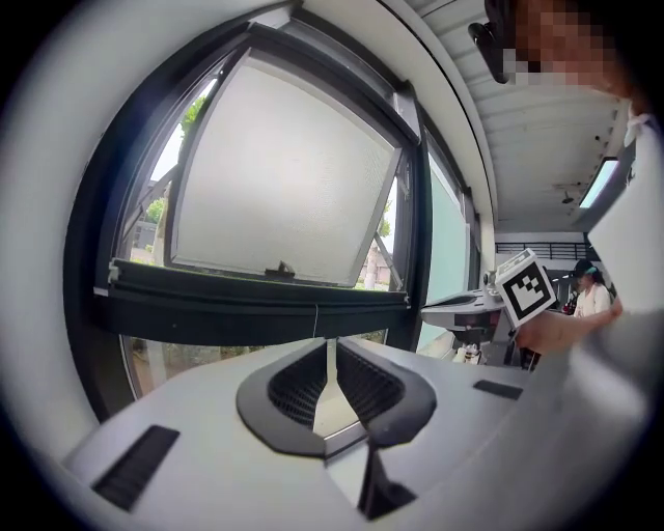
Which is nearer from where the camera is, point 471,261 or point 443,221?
point 443,221

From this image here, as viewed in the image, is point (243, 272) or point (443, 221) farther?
point (443, 221)

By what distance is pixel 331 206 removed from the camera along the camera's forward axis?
0.639 m

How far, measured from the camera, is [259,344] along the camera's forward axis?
0.897 feet

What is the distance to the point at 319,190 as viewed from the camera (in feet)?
1.916

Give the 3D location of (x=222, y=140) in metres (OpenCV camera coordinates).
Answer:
(-0.338, -0.391, 0.358)

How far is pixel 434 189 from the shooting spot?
92.7 cm

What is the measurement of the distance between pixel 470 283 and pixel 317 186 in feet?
7.133

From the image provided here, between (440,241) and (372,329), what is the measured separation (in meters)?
0.941

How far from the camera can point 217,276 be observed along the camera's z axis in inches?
8.92

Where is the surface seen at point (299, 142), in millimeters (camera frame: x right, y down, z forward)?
(-109, -436, 473)

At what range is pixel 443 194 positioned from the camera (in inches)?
41.38

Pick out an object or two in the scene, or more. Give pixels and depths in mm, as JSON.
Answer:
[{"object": "bar", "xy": [259, 306], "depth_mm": 263}]

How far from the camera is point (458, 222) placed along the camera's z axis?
1.356 meters

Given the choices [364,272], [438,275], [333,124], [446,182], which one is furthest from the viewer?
[446,182]

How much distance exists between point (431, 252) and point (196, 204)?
0.893 m

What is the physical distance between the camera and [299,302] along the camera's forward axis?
30.8cm

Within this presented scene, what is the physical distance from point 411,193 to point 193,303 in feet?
2.642
